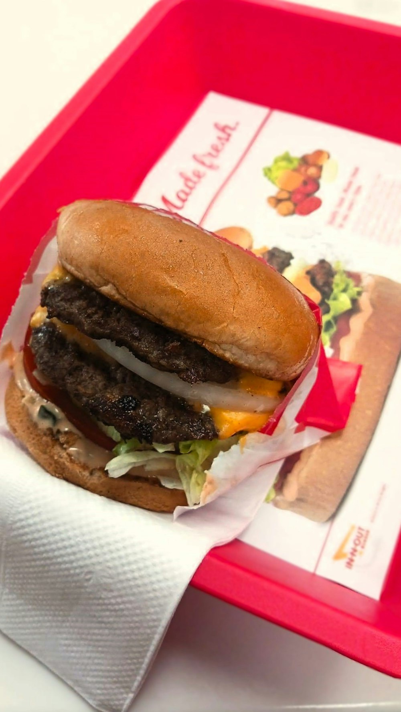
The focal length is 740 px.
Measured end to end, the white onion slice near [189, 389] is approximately 7.1 cm.
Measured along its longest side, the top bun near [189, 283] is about 10.1 cm.
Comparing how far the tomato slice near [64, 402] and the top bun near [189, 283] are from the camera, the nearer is the top bun.
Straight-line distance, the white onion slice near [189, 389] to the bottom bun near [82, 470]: 5.8 cm.
